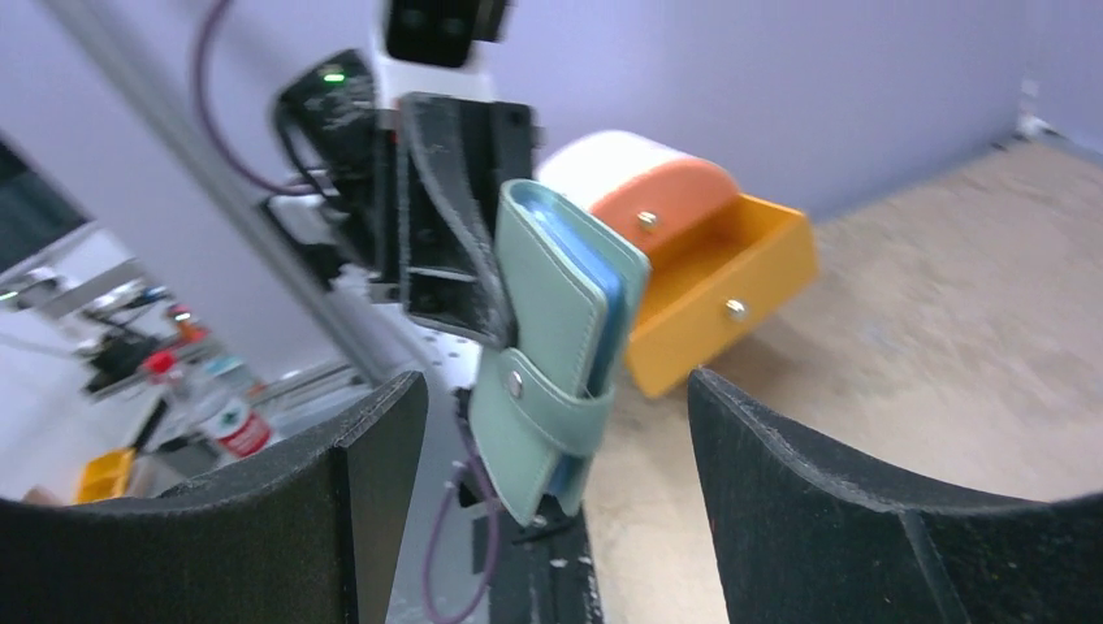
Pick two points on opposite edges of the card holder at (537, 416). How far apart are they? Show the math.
Physical span ≈ 11.2 cm
Edges: (533, 515), (578, 208)
Span in the image = √((578 − 533)² + (515 − 208)²) = 310 px
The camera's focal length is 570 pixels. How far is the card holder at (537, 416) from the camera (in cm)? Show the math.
Distance from the camera = focal length × physical span ÷ span in the image = 570 × 11.2 ÷ 310 = 20.6 cm
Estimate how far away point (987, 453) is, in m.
0.48
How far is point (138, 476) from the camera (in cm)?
260.8
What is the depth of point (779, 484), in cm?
8.8
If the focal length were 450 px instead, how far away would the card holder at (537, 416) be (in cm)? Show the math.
Distance from the camera = focal length × physical span ÷ span in the image = 450 × 11.2 ÷ 310 = 16.3 cm
